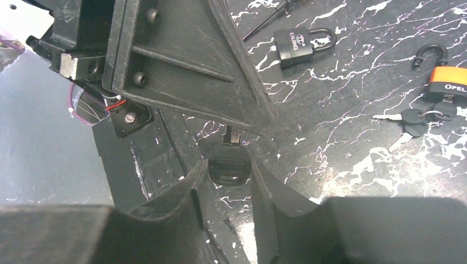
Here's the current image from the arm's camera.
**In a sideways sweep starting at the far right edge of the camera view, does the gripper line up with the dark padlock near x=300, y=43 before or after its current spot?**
before

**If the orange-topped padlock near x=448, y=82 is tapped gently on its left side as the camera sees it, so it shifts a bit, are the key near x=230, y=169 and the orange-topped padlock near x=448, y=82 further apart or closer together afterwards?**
further apart

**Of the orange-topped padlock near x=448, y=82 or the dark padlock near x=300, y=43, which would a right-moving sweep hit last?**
the orange-topped padlock

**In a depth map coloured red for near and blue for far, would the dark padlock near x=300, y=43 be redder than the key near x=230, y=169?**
no

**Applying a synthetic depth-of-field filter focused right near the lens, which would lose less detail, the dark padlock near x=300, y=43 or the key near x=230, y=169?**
the key

